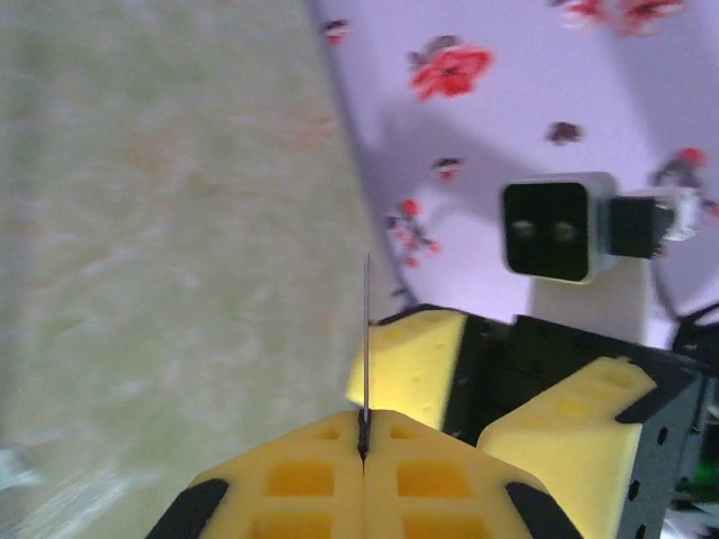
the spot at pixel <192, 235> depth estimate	35.0 centimetres.
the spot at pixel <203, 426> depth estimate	32.8 centimetres.
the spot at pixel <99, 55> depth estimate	30.7 centimetres.
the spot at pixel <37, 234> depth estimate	25.3 centimetres.
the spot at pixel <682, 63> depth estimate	51.3 centimetres.
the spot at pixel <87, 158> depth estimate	28.6 centimetres.
